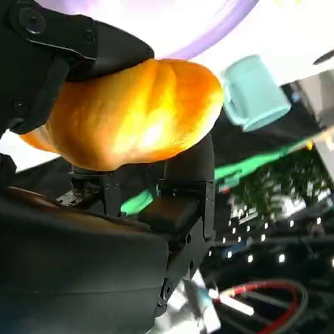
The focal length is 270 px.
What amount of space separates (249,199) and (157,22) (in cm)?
385.4

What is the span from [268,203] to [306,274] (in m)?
1.447

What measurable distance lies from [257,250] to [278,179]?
1.631 metres

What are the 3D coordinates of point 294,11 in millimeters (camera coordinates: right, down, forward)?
(158, -194, 333)

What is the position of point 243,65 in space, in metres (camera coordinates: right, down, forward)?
(0.116, -0.153, 0.408)

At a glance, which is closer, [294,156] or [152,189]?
[152,189]

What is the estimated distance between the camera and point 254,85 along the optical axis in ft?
1.331

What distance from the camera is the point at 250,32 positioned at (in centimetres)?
34.2

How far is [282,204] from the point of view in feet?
11.980

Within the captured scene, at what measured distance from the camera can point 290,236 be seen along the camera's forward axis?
14.056 ft

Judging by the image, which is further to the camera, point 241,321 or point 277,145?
point 241,321

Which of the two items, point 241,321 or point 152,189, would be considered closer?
point 152,189

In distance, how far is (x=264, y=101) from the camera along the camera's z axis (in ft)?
1.314

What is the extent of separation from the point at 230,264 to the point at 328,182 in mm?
2345

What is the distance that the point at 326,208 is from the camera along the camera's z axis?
12.603 ft

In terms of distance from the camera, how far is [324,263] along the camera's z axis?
400.6 cm

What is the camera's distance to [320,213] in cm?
393.4
